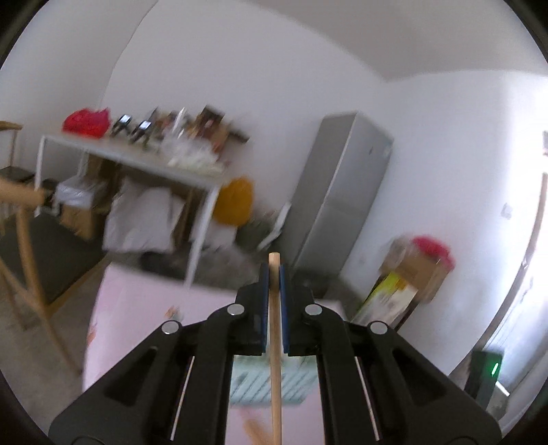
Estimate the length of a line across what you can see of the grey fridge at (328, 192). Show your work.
True size ≈ 81.2 cm
Edges: (299, 181), (370, 208)
Apparent size = √((370 - 299)² + (208 - 181)²) = 76 px
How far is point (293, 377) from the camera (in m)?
0.254
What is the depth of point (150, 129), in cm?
106.7
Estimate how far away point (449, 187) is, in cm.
133.0
